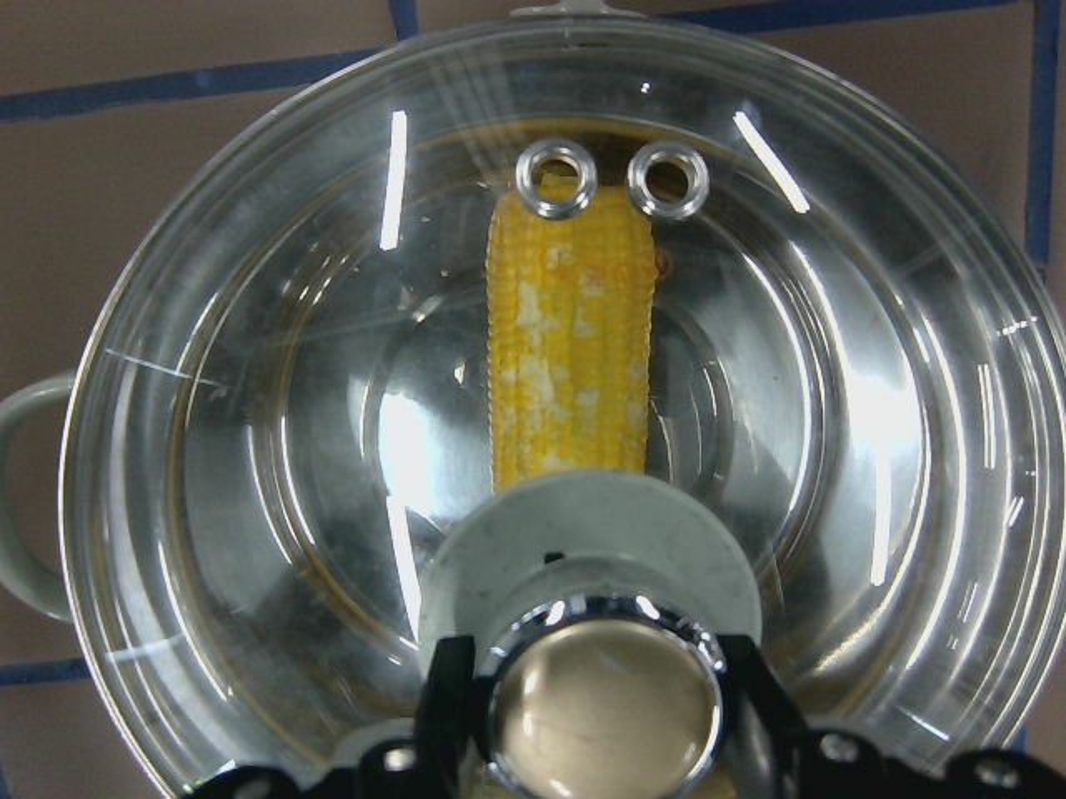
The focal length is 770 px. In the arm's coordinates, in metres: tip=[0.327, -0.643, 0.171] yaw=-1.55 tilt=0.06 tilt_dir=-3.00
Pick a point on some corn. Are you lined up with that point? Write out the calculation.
Corn: at (572, 282)
Going straight down, the gripper lands at: (593, 678)
Offset right in the picture: about 0.000 m
Offset up in the picture: about 0.080 m
Picture right, in the arm's axes = (cos(yaw), sin(yaw)) = (cos(-1.55), sin(-1.55)) = (0.021, -1.000)
Picture up, in the arm's axes = (-sin(yaw), cos(yaw)) = (1.000, 0.021)
Move = offset right * picture right + offset up * picture up = 0.000 * (0.021, -1.000) + 0.080 * (1.000, 0.021) = (0.080, 0.002) m
Goal = tip + move = (0.327, -0.643) + (0.080, 0.002) = (0.407, -0.641) m
Length of the move = sqrt(0.080^2 + 0.002^2) = 0.080 m
Lined up (within 0.02 m)? 0.080 >= 0.02, so no
